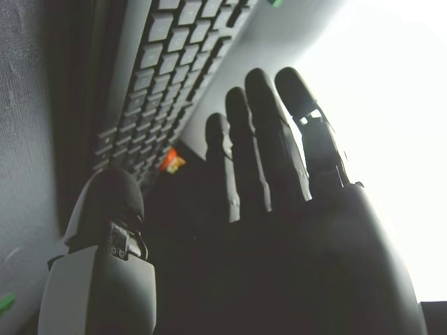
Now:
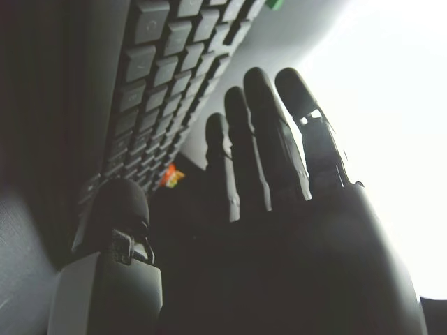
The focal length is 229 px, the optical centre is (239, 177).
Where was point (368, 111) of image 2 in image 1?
[359, 107]
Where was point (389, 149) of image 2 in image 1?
[378, 144]
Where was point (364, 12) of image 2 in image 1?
[357, 14]
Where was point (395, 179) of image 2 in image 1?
[383, 174]
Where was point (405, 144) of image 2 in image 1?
[393, 140]
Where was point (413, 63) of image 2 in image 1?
[401, 63]
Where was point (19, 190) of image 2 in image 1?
[51, 129]
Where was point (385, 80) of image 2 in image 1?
[375, 78]
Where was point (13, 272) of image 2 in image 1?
[29, 218]
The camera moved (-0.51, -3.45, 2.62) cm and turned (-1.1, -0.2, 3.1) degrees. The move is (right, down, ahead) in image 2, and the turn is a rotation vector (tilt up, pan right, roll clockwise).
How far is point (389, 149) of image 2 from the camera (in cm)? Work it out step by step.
Same point in image 1: (378, 144)
Lens distortion: small
With the camera's turn undone = (378, 144) rotated by (1.1, 0.2, -3.1) degrees = (377, 132)
Shift in y = 132 - 149 = -17 px
Pixels from centre = 132 - 177 = -45 px
Depth = (focal length * move down - pixels from centre * move ahead) / shift = (229 * (-3.45) - (-45) * 2.62) / (-17) = (-790.05 - (-117.9)) / (-17) = -672.15 / (-17) = 39.5 cm
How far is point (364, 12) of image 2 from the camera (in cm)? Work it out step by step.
Same point in image 1: (357, 14)
Lens distortion: small
With the camera's turn undone = (357, 14) rotated by (1.1, 0.2, -3.1) degrees = (350, 1)
Shift in x = 350 - 364 = -14 px
Pixels from centre = 350 - 239 = 111 px
Depth = (focal length * move right - pixels from centre * move ahead) / shift = (229 * (-0.51) - 111 * 2.62) / (-14) = (-116.79 - 290.82) / (-14) = -407.61 / (-14) = 29.1 cm
